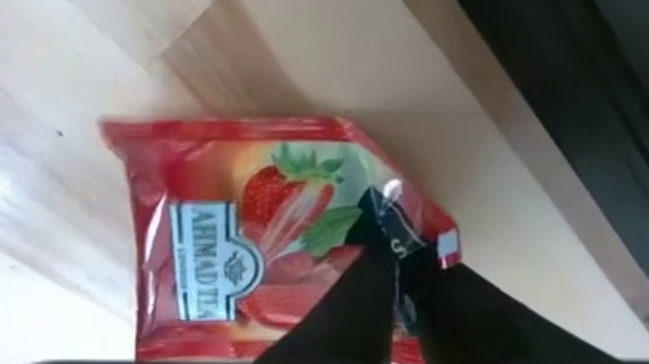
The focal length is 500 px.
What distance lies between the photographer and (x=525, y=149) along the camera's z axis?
0.089 metres

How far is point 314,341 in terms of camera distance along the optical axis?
0.064m

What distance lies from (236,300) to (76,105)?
0.166 feet

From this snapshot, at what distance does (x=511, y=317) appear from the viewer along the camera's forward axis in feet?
0.227

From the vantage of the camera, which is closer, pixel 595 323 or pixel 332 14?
pixel 332 14

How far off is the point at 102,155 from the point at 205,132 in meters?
0.023

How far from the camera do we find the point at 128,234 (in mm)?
112

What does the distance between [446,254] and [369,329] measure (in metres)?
0.035

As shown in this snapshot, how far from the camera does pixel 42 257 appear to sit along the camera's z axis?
0.394 ft

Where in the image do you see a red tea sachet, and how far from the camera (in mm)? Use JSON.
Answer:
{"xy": [263, 254], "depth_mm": 105}

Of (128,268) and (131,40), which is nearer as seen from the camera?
(131,40)

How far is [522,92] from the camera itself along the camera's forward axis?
82mm

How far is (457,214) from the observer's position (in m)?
0.099

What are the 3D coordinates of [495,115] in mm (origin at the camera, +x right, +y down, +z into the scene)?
(30, -12, 86)

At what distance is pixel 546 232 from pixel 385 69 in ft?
0.156

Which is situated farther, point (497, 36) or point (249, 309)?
point (249, 309)

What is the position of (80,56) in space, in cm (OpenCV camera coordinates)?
(-4.3, -2.2, 8.9)

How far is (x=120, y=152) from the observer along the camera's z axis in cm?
10.0
